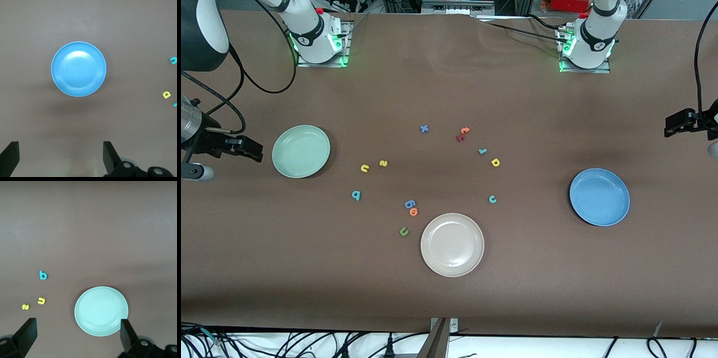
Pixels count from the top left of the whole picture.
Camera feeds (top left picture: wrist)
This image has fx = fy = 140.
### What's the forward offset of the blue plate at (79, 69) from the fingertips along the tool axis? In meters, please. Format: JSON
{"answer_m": 0.374}

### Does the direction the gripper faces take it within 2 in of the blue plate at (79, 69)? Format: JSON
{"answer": false}

